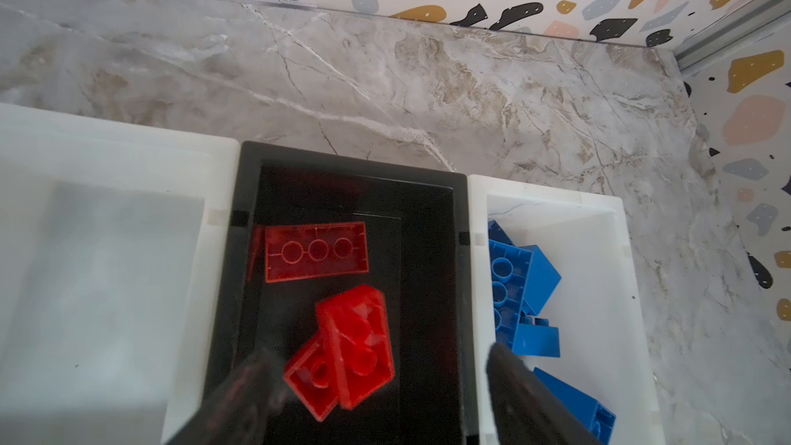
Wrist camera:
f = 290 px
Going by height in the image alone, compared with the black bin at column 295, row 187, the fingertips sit lower.
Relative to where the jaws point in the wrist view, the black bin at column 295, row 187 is 2 cm up.
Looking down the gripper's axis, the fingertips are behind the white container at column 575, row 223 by 12 cm.
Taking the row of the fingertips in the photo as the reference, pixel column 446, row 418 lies below it.
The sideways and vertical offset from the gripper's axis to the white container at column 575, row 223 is 15 cm to the right and 2 cm down.
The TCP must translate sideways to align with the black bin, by 5 cm to the left.
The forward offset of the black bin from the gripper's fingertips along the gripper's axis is 9 cm.
